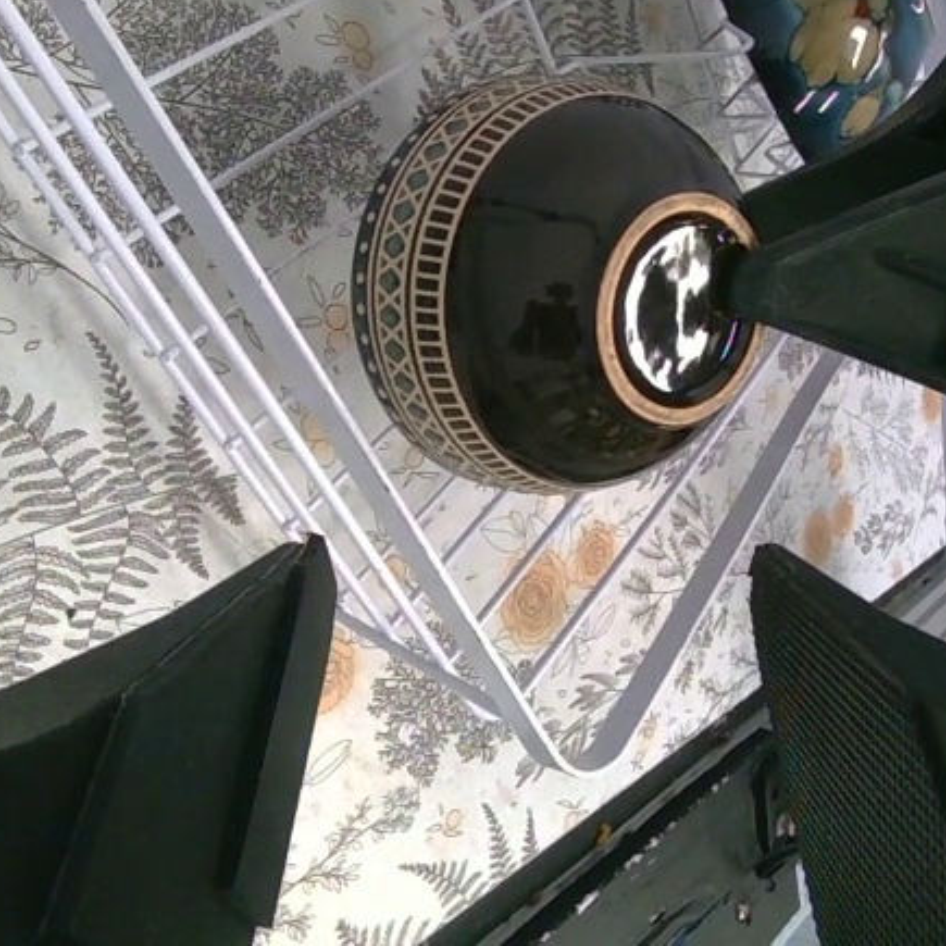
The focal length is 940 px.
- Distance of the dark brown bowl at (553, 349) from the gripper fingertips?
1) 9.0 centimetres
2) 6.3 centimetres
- 2
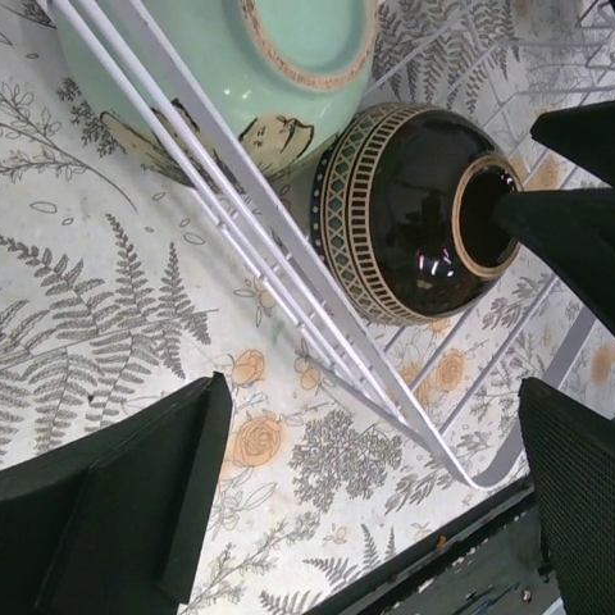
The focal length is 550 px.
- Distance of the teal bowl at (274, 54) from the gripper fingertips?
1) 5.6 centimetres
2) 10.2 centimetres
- 2
